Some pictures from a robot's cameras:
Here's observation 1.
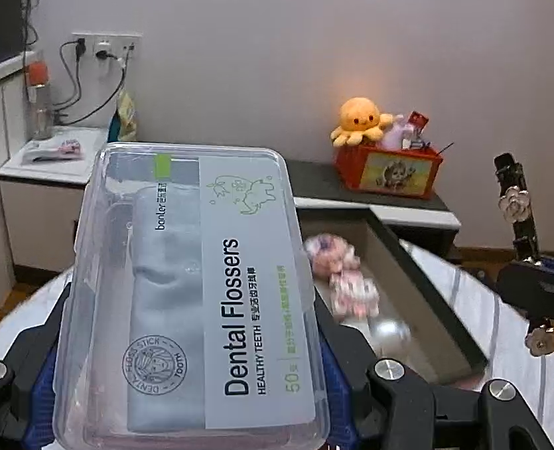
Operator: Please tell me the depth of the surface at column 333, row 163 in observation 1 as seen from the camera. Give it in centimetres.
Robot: 151.9cm
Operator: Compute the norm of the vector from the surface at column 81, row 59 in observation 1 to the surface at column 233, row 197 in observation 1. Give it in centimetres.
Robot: 136.3cm
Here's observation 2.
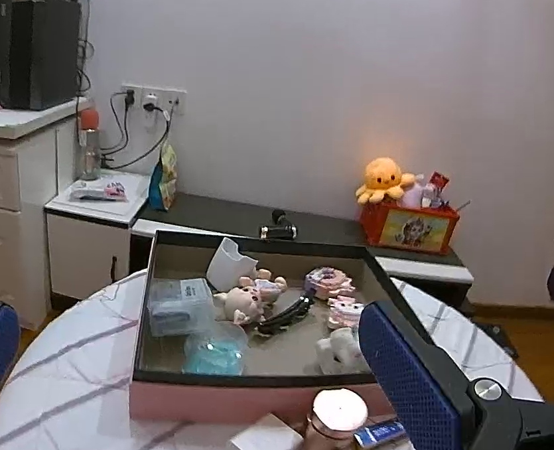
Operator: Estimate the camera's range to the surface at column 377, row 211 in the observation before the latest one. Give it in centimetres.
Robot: 125.5cm
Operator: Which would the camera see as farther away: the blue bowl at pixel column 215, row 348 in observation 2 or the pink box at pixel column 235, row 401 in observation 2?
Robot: The blue bowl
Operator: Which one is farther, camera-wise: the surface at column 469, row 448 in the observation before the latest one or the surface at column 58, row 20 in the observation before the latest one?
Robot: The surface at column 58, row 20 in the observation before the latest one
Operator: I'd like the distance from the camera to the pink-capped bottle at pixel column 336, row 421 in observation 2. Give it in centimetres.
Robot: 28.6cm
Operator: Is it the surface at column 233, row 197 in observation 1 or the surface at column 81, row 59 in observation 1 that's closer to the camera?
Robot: The surface at column 233, row 197 in observation 1
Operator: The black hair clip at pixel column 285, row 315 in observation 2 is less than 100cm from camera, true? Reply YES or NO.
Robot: YES
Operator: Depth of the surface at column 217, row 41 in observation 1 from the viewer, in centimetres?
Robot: 123.6cm
